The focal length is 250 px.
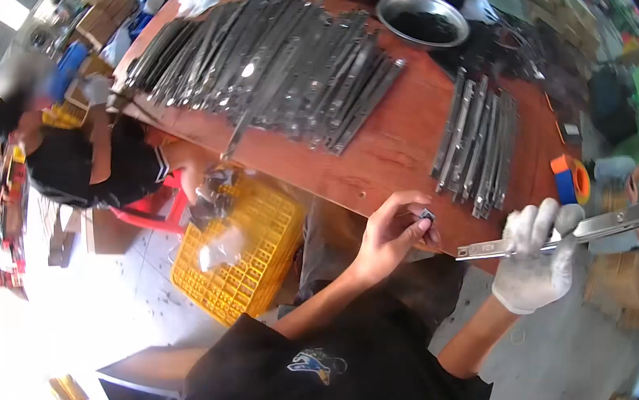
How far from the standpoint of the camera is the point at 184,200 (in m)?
1.116

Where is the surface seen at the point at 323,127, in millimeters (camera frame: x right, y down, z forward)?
(9, -149, 489)

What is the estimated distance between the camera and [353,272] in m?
0.321

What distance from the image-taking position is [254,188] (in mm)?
923

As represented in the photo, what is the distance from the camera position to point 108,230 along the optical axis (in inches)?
81.84

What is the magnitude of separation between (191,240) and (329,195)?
71.0cm

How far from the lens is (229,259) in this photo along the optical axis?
86.7 centimetres

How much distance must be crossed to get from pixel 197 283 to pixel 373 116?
3.037ft

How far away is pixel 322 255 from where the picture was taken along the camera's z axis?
620mm

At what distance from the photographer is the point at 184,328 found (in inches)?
48.55

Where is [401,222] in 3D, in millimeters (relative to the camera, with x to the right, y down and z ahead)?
(107, 30, 310)

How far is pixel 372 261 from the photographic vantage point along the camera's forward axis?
29.5 centimetres

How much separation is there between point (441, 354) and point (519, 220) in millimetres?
253

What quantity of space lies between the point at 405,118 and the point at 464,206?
0.729ft

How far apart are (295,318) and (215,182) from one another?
0.695m

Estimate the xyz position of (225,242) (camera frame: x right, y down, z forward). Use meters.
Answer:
(-0.348, 0.158, 0.859)

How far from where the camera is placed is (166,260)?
126.2 cm
